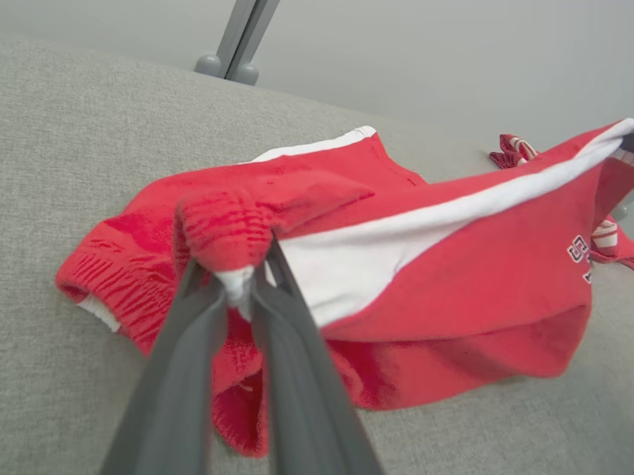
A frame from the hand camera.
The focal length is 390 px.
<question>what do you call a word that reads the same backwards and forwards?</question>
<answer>a palindrome</answer>
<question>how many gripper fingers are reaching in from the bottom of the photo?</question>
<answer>two</answer>
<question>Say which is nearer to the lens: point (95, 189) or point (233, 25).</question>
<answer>Point (95, 189).</answer>
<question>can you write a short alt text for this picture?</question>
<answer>a gripper pinches a piece of red and white fabric above a grey surface.</answer>
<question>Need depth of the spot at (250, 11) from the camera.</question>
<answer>56.4cm.</answer>
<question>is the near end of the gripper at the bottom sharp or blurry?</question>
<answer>blurry</answer>
